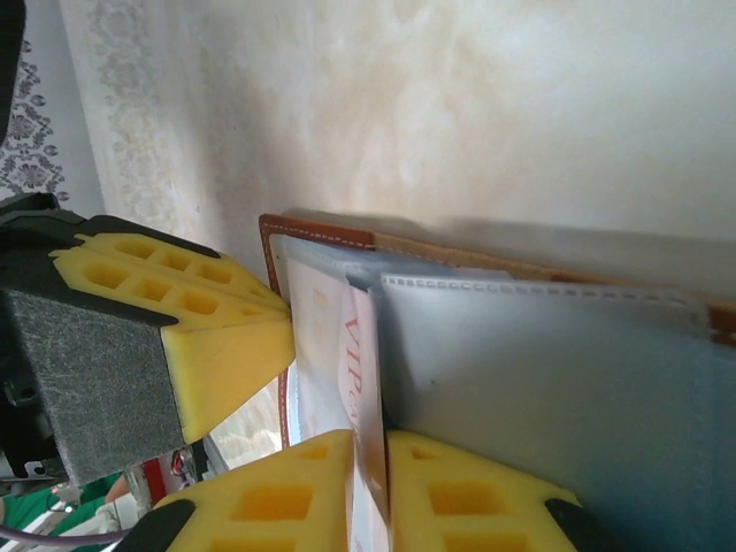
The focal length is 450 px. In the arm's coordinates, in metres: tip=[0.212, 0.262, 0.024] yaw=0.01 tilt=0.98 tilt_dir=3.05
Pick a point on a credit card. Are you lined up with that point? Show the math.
Credit card: at (359, 346)
Going straight down, the gripper lands at: (371, 451)
Error right in the picture ≈ -0.007 m
Error up in the picture ≈ 0.021 m
Picture right, in the arm's axes = (cos(yaw), sin(yaw)) = (cos(0.01), sin(0.01)) = (1.000, 0.010)
Picture up, in the arm's axes = (-sin(yaw), cos(yaw)) = (-0.010, 1.000)
Move = error right × picture right + error up × picture up = -0.007 × (1.000, 0.010) + 0.021 × (-0.010, 1.000) = (-0.007, 0.021) m
Goal = tip + move = (0.212, 0.262) + (-0.007, 0.021) = (0.205, 0.283) m
Distance to move = √((-0.007)² + 0.021²) = 0.022 m
Lined up (within 0.02 m)? 0.022 ≥ 0.02, so no
